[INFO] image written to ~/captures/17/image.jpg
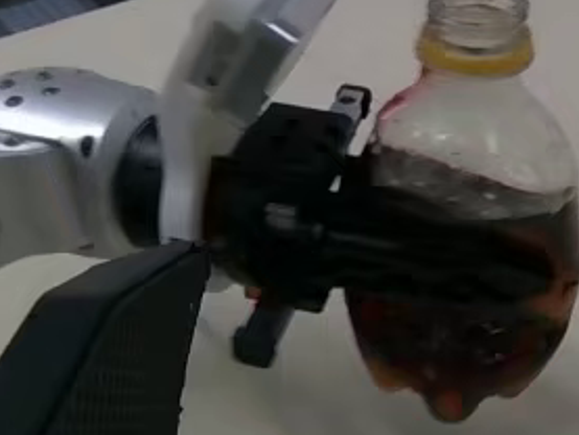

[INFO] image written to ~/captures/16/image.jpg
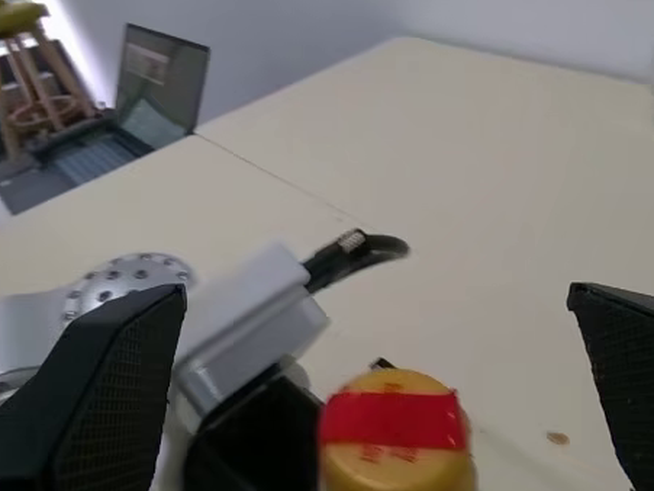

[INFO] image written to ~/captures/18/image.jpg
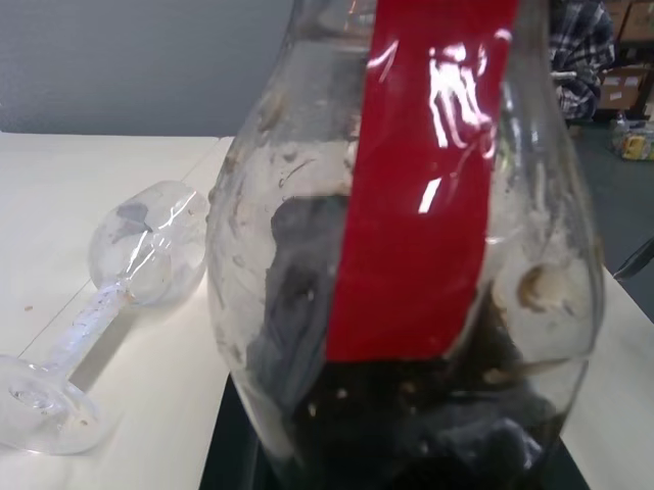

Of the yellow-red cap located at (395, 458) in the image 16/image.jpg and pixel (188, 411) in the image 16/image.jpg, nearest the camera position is the yellow-red cap located at (395, 458) in the image 16/image.jpg.
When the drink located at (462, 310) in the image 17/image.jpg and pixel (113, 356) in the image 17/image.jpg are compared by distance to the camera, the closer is pixel (113, 356) in the image 17/image.jpg.
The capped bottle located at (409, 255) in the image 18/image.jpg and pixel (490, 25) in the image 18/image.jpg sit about 3.7cm from each other.
